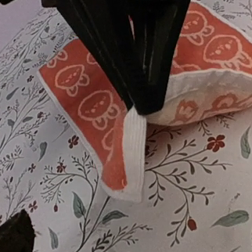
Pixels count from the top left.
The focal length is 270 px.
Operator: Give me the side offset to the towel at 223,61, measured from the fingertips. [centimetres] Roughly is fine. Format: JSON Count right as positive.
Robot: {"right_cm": 9}
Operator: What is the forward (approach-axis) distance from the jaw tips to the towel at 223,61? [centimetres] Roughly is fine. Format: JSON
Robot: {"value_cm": 21}
